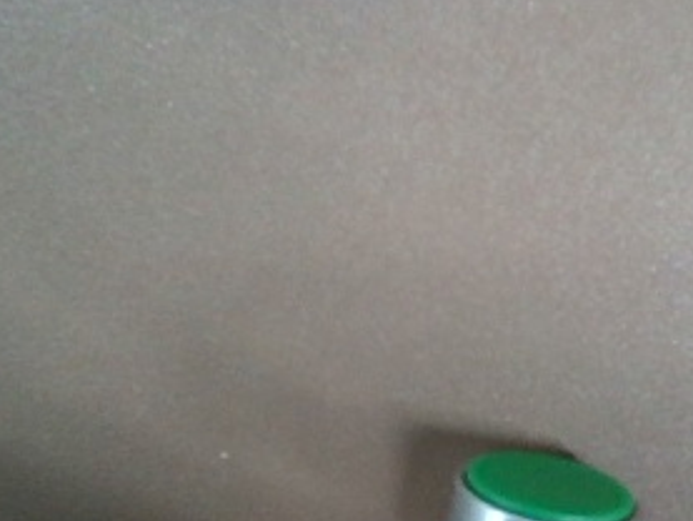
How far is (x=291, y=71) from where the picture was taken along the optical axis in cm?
14.0

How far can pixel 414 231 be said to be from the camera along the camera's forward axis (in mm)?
141

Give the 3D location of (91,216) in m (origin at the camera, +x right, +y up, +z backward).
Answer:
(-0.035, 0.006, -0.145)

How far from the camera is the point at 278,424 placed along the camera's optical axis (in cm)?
14.7

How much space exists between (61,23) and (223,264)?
37 mm

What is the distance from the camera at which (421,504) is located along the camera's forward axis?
147 mm

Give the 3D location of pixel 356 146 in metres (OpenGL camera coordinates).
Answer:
(0.002, 0.016, -0.140)

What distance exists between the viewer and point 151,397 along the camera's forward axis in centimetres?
14.8

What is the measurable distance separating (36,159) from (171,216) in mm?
19

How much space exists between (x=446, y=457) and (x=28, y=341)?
6.3 centimetres

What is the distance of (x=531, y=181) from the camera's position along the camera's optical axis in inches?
5.46

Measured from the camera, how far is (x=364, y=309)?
0.143 metres

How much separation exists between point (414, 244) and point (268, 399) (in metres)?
0.032

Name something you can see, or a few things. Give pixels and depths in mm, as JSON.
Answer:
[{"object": "green cap", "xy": [546, 487], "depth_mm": 131}]

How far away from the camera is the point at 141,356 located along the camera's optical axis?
147 millimetres
